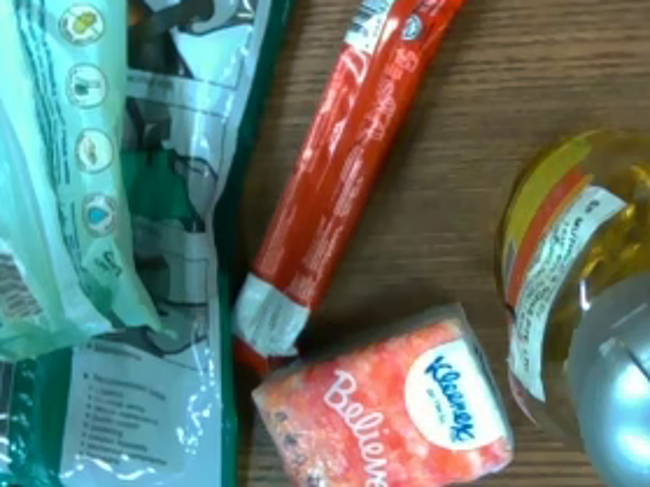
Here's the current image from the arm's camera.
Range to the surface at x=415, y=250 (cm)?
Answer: 25.9
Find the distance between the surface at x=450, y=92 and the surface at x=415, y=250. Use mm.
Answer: 55
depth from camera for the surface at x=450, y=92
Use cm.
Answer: 24.7
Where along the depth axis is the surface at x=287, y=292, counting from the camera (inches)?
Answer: 10.0
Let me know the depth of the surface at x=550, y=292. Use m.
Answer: 0.128
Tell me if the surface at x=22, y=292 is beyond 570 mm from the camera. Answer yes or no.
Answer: No
